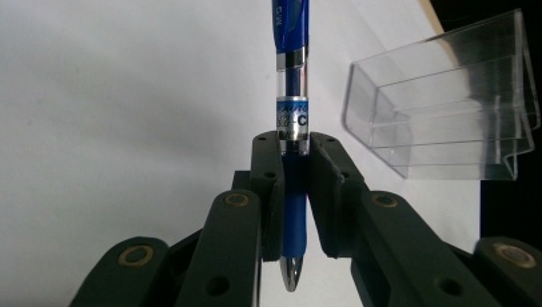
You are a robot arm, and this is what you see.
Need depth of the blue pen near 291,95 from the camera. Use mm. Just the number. 96
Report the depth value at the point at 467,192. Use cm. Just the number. 47.0
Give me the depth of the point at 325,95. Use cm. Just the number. 20.3
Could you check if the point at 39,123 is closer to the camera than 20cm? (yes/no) Yes.
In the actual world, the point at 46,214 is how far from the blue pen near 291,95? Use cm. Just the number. 8.7
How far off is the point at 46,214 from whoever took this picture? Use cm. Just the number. 9.2
